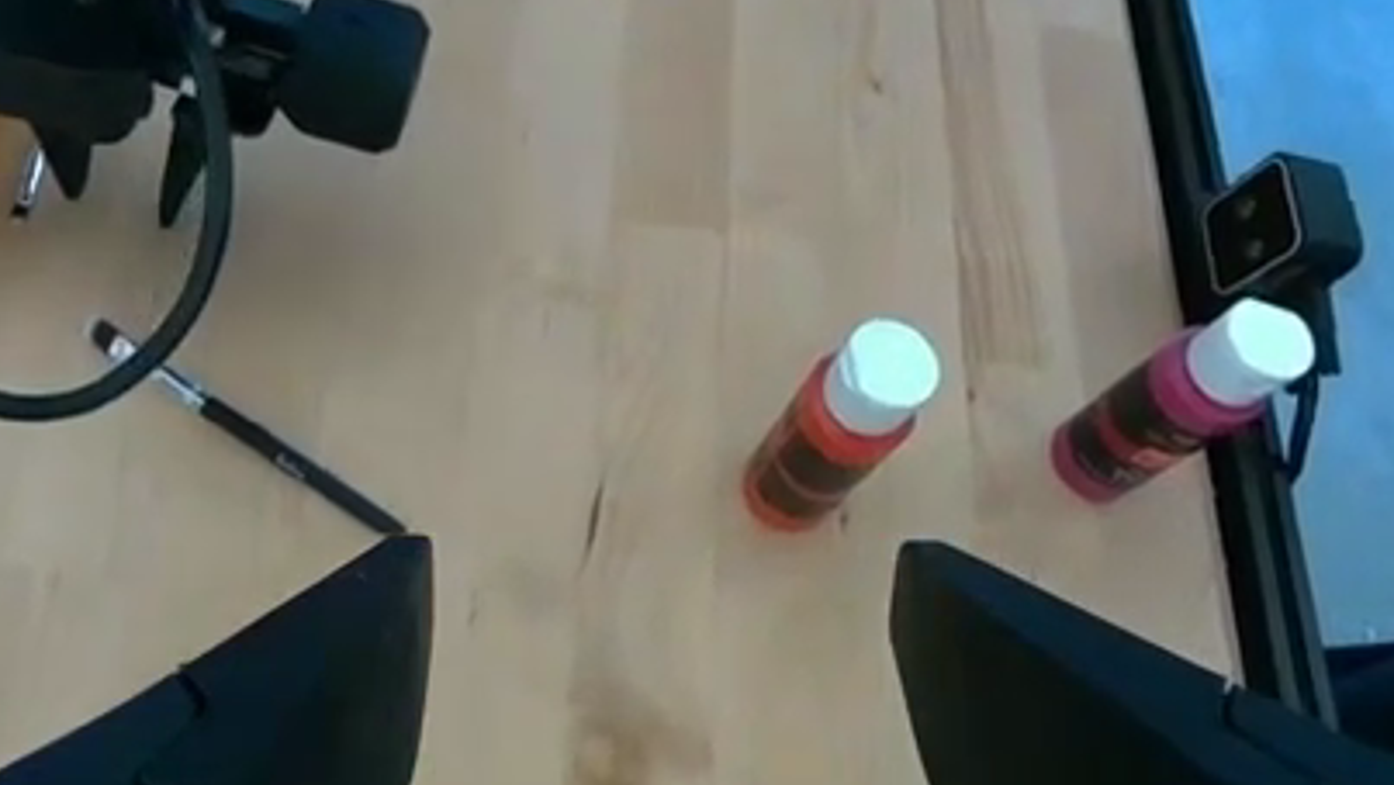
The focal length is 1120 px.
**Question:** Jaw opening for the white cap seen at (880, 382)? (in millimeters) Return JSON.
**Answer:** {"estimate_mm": 32}

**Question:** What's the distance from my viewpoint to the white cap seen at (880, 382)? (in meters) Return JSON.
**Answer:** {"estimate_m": 0.306}

